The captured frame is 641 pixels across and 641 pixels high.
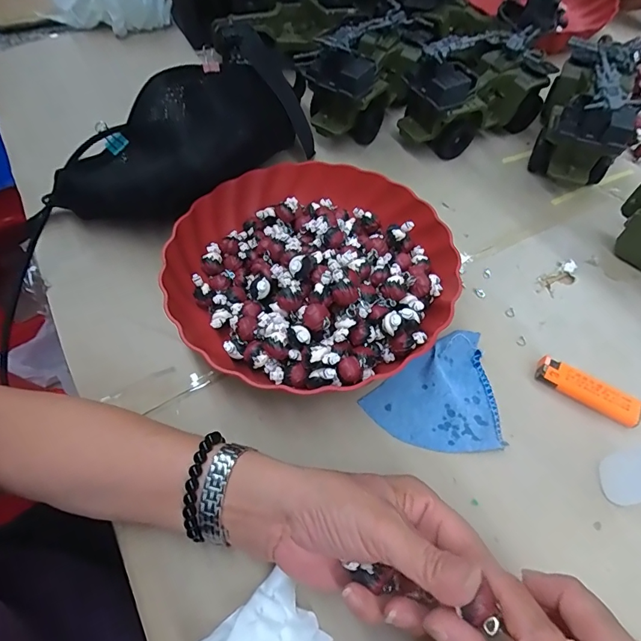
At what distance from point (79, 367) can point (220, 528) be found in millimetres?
200

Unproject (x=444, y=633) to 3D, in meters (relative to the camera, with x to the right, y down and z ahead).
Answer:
(0.059, 0.148, 0.201)

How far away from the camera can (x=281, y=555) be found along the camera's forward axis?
0.245 m

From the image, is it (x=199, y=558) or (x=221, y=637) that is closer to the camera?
(x=221, y=637)

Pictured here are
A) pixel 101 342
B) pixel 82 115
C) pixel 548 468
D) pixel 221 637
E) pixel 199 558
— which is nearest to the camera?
pixel 221 637

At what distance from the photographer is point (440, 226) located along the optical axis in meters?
0.385

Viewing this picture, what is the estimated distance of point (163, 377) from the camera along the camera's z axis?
0.351 meters

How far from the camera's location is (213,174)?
399 millimetres

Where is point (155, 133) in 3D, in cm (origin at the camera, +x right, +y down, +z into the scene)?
(-15.4, -17.4, 39.7)

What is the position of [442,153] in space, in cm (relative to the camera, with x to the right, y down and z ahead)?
(14.6, -20.0, 51.1)

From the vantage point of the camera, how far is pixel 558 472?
0.320 m

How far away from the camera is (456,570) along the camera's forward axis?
0.204m

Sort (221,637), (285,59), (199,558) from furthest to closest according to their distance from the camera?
(285,59)
(199,558)
(221,637)

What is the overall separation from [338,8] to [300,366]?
0.493m

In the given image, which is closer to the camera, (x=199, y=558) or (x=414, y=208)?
(x=199, y=558)

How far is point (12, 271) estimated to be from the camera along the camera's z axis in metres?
0.878

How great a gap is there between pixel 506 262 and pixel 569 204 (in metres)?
0.136

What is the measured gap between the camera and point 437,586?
205mm

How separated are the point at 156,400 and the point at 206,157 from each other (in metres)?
0.216

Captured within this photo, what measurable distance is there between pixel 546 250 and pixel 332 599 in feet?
1.226

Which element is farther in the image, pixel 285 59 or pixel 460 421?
pixel 285 59

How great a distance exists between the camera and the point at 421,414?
33.6 cm

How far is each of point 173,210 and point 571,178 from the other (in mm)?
419
